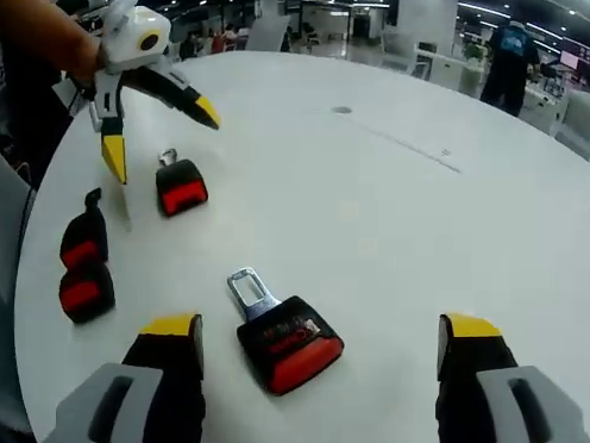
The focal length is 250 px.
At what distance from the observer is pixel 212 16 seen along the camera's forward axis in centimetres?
435.7

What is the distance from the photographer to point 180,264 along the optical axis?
196mm

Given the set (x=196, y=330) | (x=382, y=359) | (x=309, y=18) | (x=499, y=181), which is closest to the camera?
(x=196, y=330)

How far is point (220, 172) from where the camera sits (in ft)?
0.982

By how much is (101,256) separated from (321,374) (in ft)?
0.703

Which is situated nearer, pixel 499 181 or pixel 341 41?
pixel 499 181

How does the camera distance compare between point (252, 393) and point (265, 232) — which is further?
point (265, 232)

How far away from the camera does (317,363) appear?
0.400ft

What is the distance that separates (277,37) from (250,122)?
4.384 ft

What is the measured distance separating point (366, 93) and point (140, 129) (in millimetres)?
563

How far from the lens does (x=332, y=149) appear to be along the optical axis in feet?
1.106

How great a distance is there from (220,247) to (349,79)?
746 millimetres

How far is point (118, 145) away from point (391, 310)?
10.89 inches

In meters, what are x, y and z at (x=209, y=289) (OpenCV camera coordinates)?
(-0.065, 0.052, 0.180)

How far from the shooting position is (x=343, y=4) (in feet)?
13.586

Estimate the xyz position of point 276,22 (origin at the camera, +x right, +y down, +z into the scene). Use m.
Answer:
(-0.154, -1.366, 1.338)

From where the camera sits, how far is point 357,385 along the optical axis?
12.6 cm

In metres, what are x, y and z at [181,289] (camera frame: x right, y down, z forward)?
(-0.089, 0.054, 0.178)

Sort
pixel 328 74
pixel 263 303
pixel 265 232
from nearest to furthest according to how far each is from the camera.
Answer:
pixel 263 303
pixel 265 232
pixel 328 74

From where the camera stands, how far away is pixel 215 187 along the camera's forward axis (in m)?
0.276

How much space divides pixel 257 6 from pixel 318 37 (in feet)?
5.770

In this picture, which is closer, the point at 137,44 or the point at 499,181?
the point at 137,44

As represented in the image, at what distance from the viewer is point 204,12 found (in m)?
4.241
